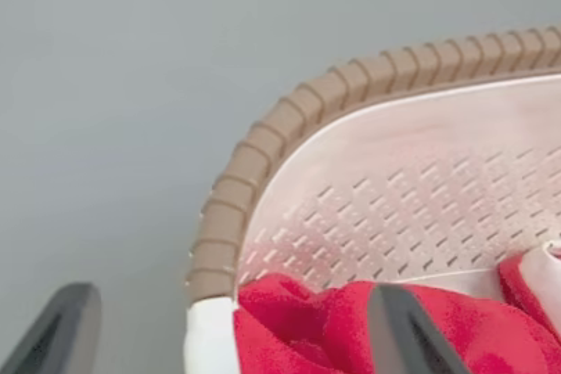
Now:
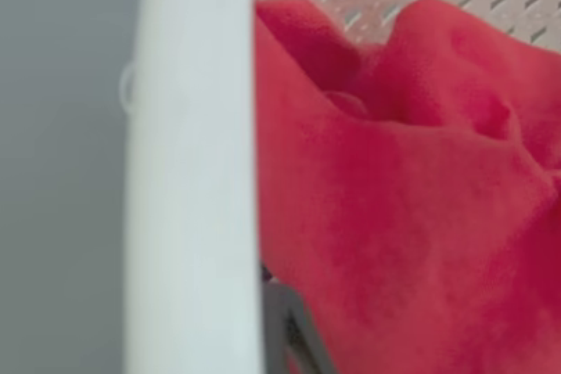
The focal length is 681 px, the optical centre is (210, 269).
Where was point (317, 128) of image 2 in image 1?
out of view
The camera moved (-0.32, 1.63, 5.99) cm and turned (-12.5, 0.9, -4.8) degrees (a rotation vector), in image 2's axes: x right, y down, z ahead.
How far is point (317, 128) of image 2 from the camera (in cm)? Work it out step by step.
In image 1: out of view, so can't triangulate
Depth by eye ≈ 11.8 cm
